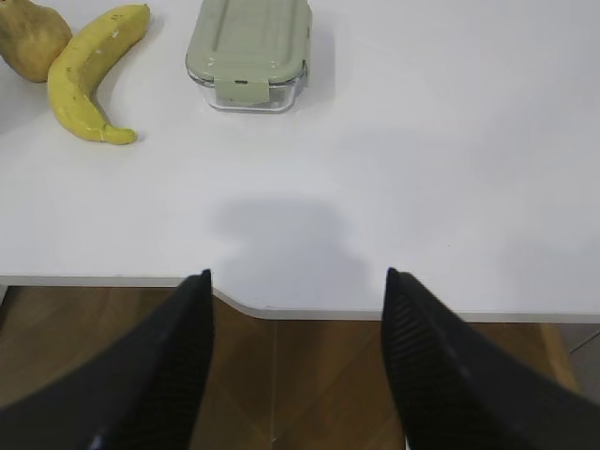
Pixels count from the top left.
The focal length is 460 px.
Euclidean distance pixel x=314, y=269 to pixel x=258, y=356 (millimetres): 876
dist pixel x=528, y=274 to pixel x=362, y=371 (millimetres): 862
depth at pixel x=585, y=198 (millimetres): 381
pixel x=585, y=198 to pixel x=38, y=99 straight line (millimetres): 498
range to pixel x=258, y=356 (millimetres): 1147
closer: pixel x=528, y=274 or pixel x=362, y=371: pixel x=528, y=274
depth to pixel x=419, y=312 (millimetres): 95
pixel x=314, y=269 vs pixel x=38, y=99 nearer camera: pixel x=314, y=269
